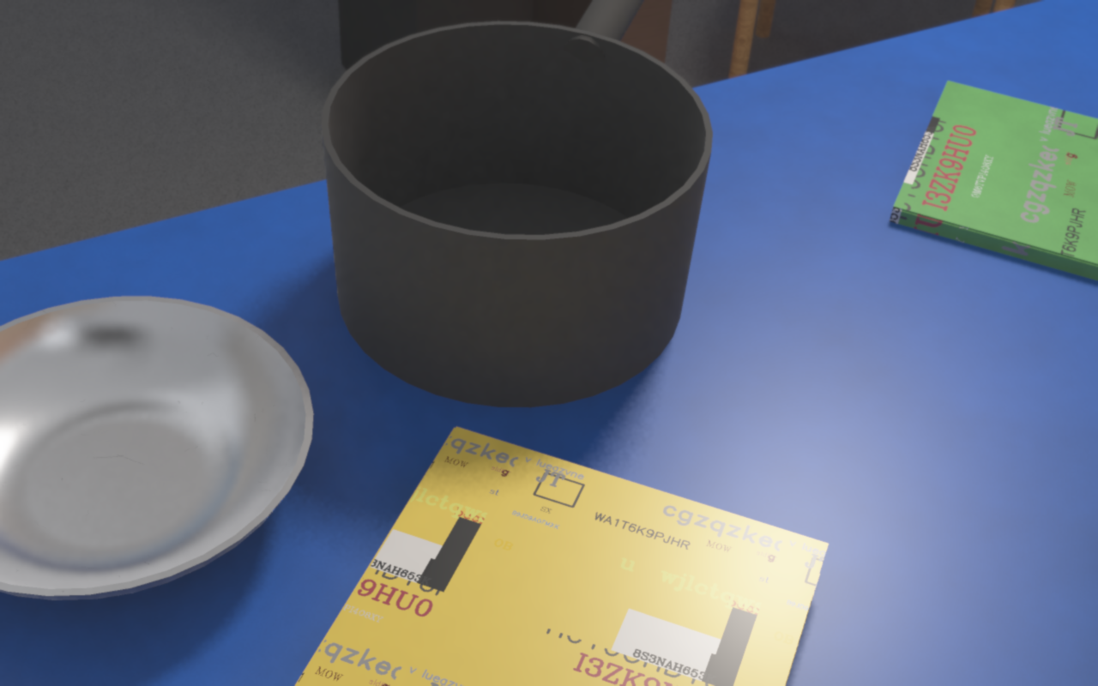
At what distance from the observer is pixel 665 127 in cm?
67.3

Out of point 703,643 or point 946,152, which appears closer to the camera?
point 703,643

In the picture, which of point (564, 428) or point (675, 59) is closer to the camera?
point (564, 428)

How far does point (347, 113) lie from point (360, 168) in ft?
0.12

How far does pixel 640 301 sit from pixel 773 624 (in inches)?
6.12

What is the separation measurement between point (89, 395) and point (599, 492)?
0.729 feet

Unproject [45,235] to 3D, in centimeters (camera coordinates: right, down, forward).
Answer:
(-75.8, -16.2, 215.1)

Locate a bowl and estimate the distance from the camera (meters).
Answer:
[139, 442], 0.592 meters

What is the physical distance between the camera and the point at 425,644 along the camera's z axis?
19.93 inches

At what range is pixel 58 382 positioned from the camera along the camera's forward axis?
605 millimetres

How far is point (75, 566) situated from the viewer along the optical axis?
54.2 centimetres

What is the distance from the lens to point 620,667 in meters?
0.50

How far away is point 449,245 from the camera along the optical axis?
567mm

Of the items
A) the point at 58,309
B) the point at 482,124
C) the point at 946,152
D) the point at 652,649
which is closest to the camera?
the point at 652,649

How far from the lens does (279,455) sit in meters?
0.57

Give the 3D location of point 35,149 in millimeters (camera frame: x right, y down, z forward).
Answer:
(-832, -313, 2313)

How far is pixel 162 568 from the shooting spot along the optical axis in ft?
1.76

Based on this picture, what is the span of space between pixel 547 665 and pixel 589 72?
0.31 metres
